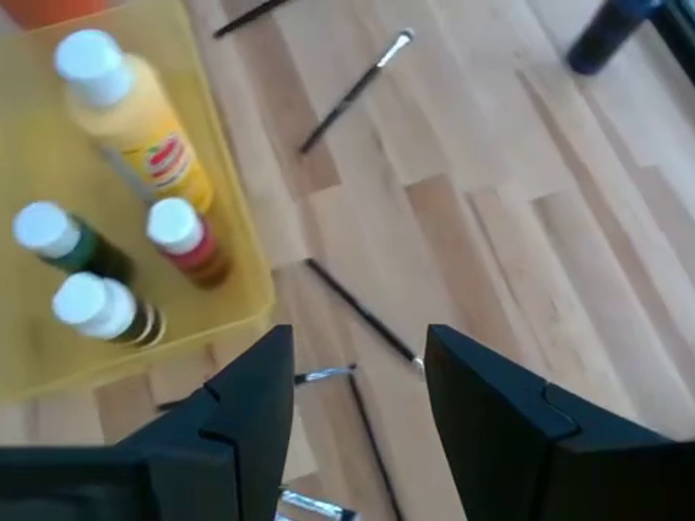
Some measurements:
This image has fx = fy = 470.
TCP to the white cap near (x=91, y=67), side/vertical/depth components?
[1] right by 12 centimetres; up by 6 centimetres; forward by 14 centimetres
[2] left by 12 centimetres; down by 6 centimetres; forward by 14 centimetres
[3] left by 12 centimetres; up by 6 centimetres; forward by 14 centimetres
[4] right by 12 centimetres; down by 6 centimetres; forward by 14 centimetres

3

The thin dark paintbrush near (x=407, y=35) — how far ahead of the fingertips along the approach axis?
[1] 37 centimetres
[2] 63 centimetres

1

Fingertips to the larger yellowish bottle, what's the distance?
[1] 54 centimetres
[2] 12 centimetres
[3] 19 centimetres
[4] 32 centimetres

3

left/right distance from the fingertips to the thin dark paintbrush near (x=407, y=35)
[1] left by 7 centimetres
[2] right by 7 centimetres

2

